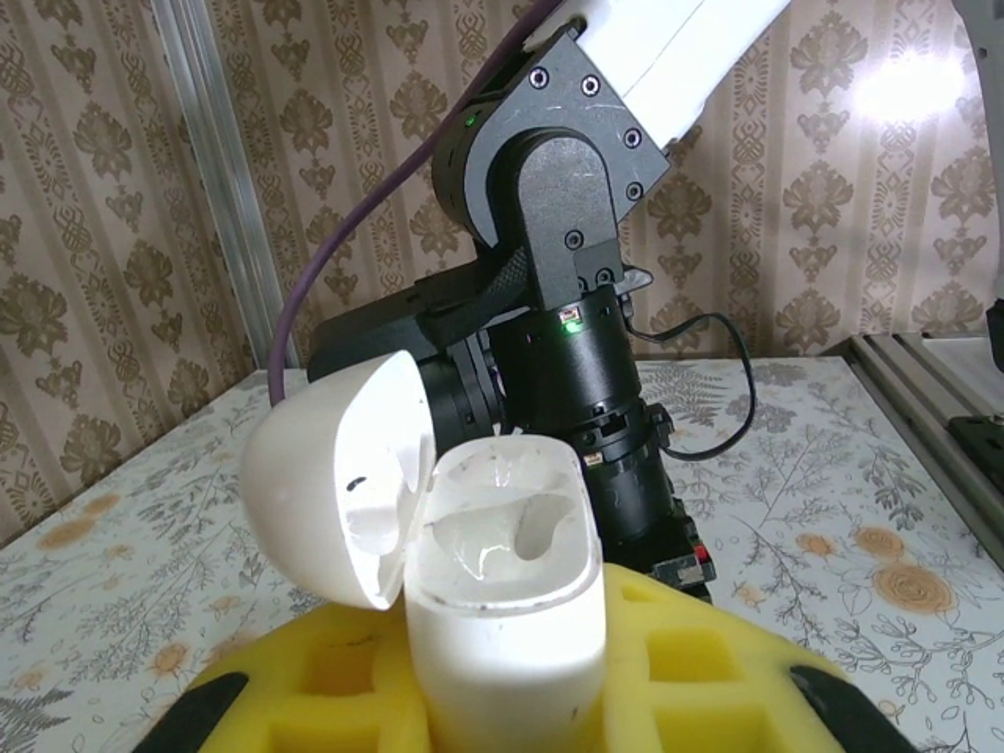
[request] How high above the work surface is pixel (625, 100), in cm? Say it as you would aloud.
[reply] Twenty-seven centimetres
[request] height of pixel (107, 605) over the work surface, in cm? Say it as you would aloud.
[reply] Zero centimetres
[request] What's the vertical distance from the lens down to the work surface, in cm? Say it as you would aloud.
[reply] Twenty-seven centimetres
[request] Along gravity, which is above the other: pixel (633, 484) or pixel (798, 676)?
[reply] Pixel (798, 676)
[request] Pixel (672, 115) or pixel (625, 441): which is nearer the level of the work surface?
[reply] Pixel (625, 441)
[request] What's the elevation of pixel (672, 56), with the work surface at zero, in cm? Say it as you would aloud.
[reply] Twenty-eight centimetres
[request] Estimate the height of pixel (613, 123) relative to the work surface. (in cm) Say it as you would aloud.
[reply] Twenty-six centimetres
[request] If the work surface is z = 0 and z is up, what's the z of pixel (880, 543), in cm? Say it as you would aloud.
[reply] Zero centimetres
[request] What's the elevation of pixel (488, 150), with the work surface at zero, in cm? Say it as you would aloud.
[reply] Twenty-six centimetres
